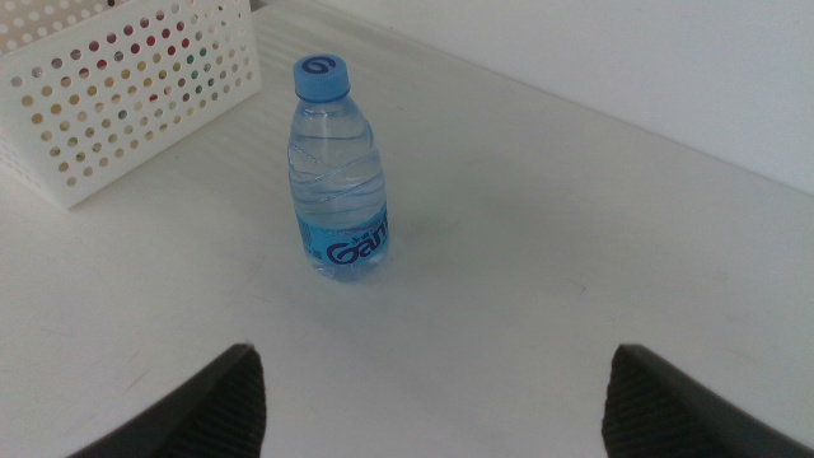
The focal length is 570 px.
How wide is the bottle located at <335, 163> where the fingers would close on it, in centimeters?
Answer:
Approx. 5.9 cm
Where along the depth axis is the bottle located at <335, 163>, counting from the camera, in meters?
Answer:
Approx. 0.352 m
